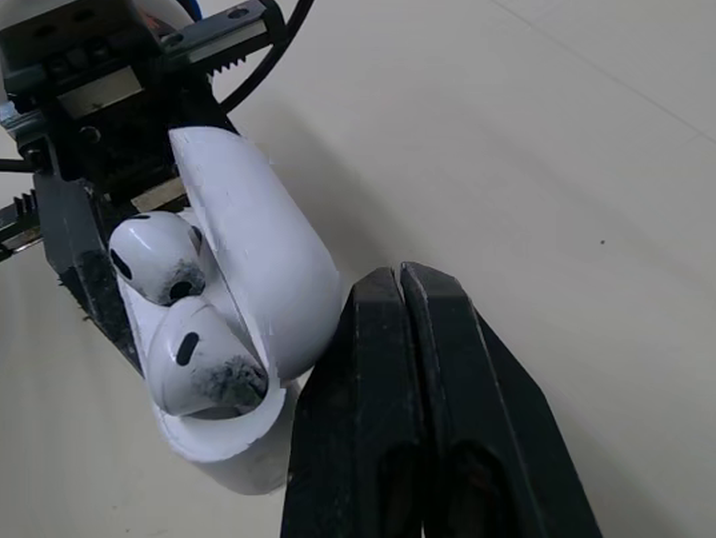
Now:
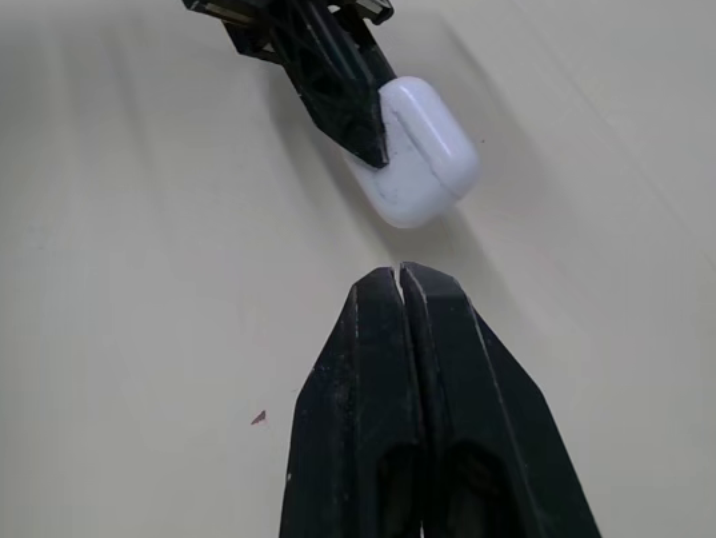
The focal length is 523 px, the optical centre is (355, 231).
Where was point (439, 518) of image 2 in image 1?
on the gripper
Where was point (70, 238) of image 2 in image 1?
[150, 506]
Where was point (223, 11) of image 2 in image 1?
moved
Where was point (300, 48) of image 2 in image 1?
moved
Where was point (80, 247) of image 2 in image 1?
[163, 517]
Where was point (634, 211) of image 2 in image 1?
out of view
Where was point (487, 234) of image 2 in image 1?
[643, 377]
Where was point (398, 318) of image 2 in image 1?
on the gripper
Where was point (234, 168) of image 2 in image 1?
hidden
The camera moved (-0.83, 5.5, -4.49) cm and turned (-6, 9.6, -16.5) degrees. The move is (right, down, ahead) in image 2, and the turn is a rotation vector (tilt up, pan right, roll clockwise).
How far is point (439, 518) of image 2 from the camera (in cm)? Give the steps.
In image 1: it moves with the camera, so can't triangulate
Depth: about 6.4 cm
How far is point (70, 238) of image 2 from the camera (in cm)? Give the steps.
In image 1: (150, 506)
Lens distortion: small
Corrected for the turn = (150, 506) rotated by (6, -9.6, 16.5) degrees = (-15, 378)
Disparity in y = 378 - 238 = 140 px
Pixels from centre = 378 - 231 = 147 px
Depth = (focal length * move down - pixels from centre * move ahead) / disparity = (523 * 5.5 - 147 * (-4.49)) / 140 = (2876.5 - (-660.03)) / 140 = 3536.53 / 140 = 25.3 cm
